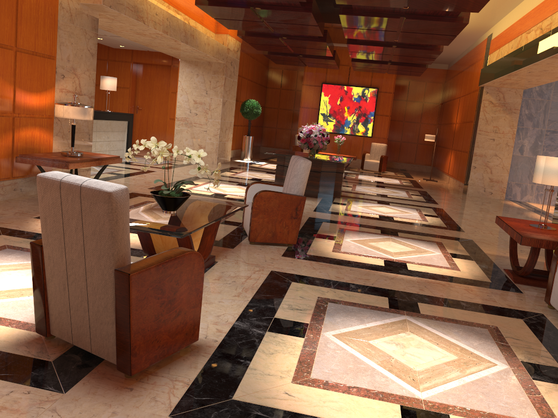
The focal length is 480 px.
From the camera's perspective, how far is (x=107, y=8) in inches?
284

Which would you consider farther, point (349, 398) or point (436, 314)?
point (436, 314)

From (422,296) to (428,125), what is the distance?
15788mm

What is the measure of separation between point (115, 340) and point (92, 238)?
521mm

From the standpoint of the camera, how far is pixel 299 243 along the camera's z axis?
545 cm

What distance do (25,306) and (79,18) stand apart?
17.5 ft

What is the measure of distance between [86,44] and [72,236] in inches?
231

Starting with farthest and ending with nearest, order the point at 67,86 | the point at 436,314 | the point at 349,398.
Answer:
1. the point at 67,86
2. the point at 436,314
3. the point at 349,398

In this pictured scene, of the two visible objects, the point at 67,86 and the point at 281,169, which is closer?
the point at 67,86

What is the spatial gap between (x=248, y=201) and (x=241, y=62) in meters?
10.9

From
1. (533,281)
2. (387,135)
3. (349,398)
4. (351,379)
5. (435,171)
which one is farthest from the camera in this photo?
(435,171)

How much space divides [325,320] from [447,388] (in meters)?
0.97

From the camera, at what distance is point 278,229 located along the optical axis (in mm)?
5166

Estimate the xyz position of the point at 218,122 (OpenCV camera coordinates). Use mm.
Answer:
(-1648, -1835, 13217)

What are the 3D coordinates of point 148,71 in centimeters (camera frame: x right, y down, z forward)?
(-410, -371, 1516)

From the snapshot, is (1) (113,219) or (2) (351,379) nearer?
(1) (113,219)

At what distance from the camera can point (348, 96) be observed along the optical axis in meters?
17.0

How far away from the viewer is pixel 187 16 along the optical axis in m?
10.9

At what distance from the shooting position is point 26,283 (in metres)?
3.46

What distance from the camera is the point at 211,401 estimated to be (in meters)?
2.27

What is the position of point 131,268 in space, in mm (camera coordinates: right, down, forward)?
(-693, 372, 2272)

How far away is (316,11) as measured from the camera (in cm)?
911

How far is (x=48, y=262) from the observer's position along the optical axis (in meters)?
2.51
